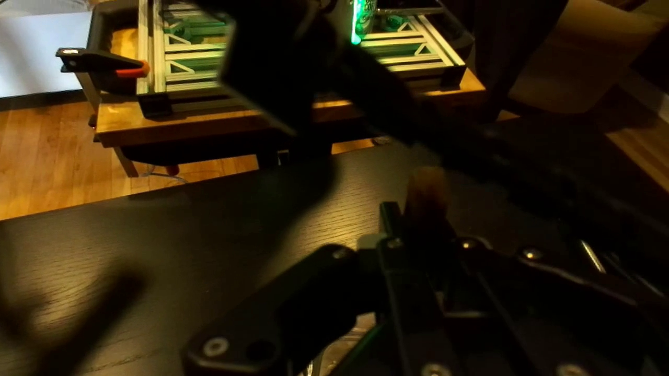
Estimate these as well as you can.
Q: Taking depth into account, what's the distance between point x=226, y=124 and point x=144, y=133 (m)? Just the number.
A: 0.111
Q: Estimate how far from the lens point x=226, y=124 is. (in m) Just the number.
A: 0.565
Q: Estimate how far from the lens point x=185, y=253 is. (in m) Just the number.
A: 0.469
Q: Work out how far point x=60, y=300 is from point x=361, y=208. (in m) Just the number.
A: 0.370
Q: I'd like to know the distance between point x=183, y=339 and point x=185, y=253. (in m) Just the number.
A: 0.105
